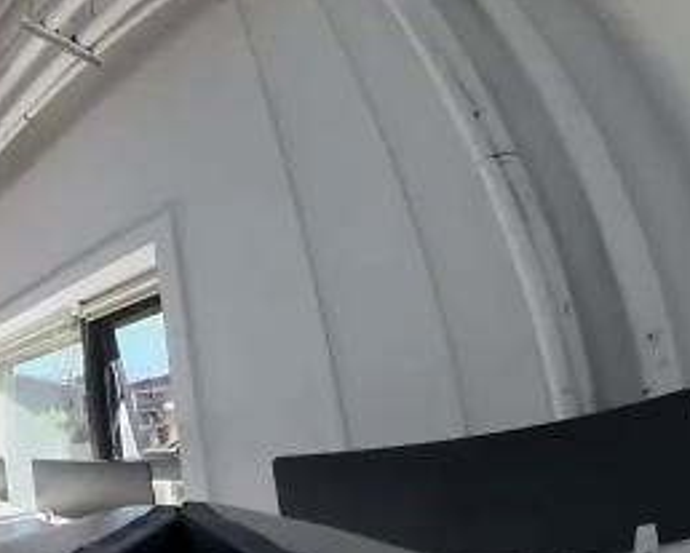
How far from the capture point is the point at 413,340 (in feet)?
3.505

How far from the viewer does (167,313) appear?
129.8cm

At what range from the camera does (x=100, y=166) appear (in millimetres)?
1611

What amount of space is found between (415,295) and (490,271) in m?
0.192

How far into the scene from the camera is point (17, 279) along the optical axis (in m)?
1.719

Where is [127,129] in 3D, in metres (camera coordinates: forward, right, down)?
(1.585, -0.931, -0.694)

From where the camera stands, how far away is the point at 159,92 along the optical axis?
154.7 cm

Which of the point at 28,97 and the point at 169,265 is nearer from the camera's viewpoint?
the point at 169,265

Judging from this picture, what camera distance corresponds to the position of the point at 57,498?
1.117 metres

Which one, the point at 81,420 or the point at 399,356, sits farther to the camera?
the point at 81,420

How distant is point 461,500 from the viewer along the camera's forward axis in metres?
0.694

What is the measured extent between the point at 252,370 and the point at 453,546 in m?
0.733

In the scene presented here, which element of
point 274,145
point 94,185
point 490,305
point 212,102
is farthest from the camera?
point 94,185

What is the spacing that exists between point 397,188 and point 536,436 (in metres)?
0.714

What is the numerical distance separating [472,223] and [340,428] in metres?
0.628

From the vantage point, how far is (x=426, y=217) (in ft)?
3.657

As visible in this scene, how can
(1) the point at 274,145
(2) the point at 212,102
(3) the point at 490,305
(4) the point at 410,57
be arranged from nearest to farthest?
(3) the point at 490,305, (4) the point at 410,57, (1) the point at 274,145, (2) the point at 212,102

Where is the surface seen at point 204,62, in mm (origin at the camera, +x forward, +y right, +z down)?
(1486, -511, -886)

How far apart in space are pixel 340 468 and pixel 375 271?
21.00 inches

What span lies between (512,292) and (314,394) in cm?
56.9

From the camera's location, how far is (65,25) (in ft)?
4.371

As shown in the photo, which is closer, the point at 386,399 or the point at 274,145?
the point at 386,399

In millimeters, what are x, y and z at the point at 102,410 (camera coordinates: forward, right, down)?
(1668, -1156, 673)
